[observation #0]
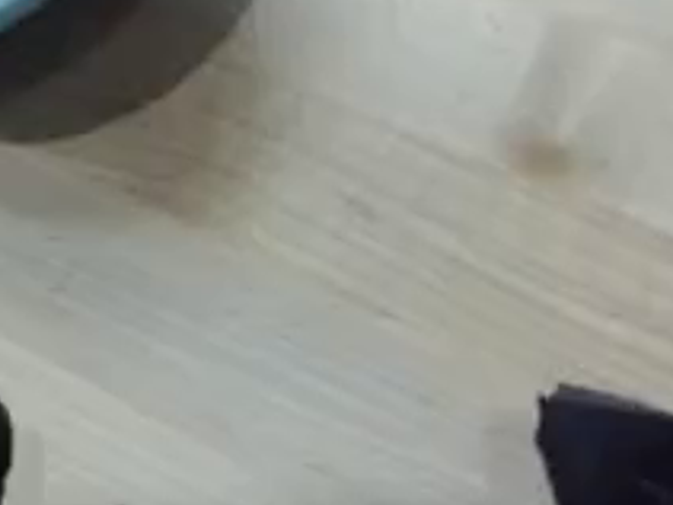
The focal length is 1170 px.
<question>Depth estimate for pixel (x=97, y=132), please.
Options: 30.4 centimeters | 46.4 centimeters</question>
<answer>30.4 centimeters</answer>
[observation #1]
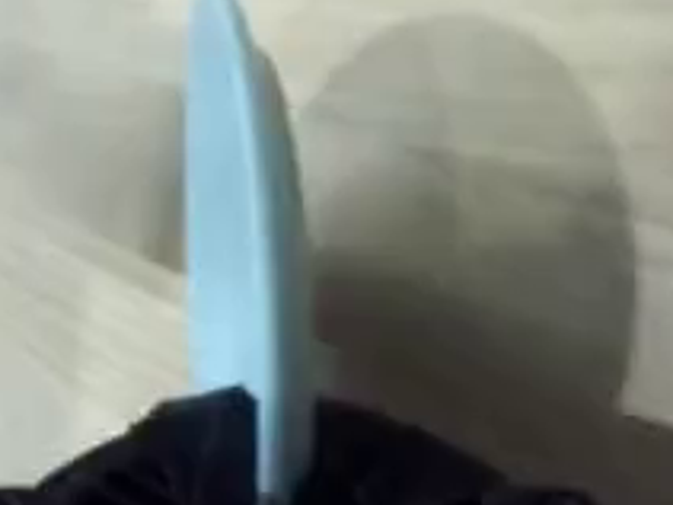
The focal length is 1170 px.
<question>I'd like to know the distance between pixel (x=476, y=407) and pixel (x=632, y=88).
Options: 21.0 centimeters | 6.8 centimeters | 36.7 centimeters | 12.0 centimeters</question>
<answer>6.8 centimeters</answer>
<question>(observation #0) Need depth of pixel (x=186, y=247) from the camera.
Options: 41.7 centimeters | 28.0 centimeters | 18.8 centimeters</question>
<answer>28.0 centimeters</answer>
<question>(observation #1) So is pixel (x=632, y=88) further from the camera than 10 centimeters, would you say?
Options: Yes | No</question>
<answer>Yes</answer>
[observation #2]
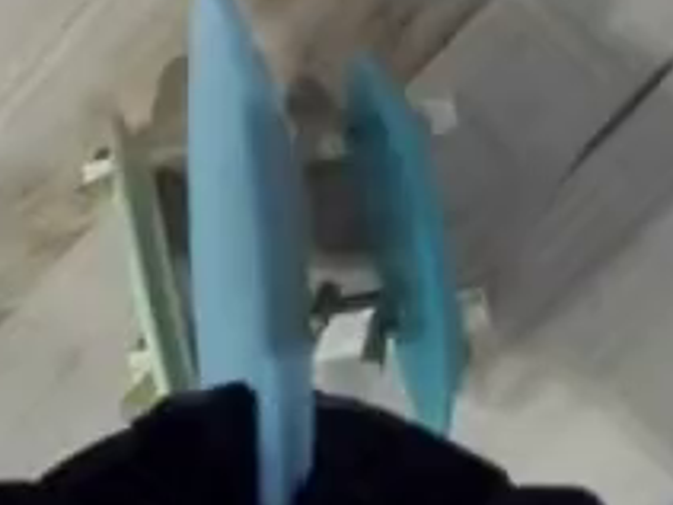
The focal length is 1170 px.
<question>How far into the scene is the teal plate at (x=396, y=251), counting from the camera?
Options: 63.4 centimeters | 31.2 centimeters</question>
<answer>31.2 centimeters</answer>
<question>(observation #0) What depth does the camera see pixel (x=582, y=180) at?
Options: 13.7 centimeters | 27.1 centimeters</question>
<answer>27.1 centimeters</answer>
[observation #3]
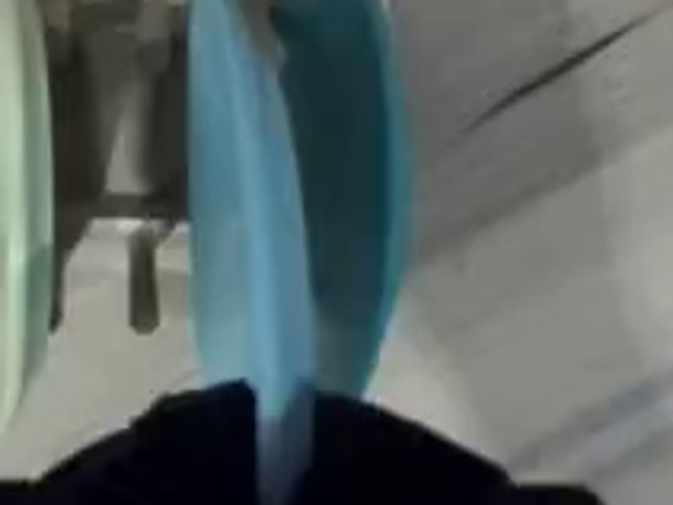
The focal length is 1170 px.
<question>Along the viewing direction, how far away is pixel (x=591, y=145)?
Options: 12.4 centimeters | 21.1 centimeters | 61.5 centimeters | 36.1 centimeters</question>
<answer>36.1 centimeters</answer>
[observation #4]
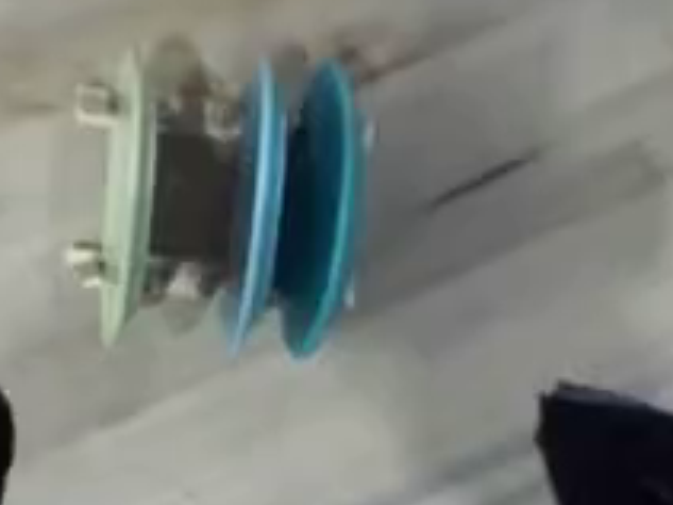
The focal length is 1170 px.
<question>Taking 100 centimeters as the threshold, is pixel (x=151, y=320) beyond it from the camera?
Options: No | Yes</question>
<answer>No</answer>
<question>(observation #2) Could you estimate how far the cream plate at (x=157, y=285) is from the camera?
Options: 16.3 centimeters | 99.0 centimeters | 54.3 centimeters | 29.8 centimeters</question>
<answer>29.8 centimeters</answer>
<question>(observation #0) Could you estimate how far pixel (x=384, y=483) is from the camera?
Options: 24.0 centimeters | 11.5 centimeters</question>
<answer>24.0 centimeters</answer>
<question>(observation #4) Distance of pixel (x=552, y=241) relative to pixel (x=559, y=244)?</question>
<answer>0.3 centimeters</answer>
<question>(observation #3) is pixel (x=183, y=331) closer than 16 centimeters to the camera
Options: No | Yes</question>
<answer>No</answer>
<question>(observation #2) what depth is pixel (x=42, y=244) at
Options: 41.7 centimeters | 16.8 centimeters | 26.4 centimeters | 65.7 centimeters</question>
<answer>41.7 centimeters</answer>
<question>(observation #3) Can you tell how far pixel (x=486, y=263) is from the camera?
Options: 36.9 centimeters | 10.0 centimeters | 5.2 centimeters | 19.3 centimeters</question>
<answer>36.9 centimeters</answer>
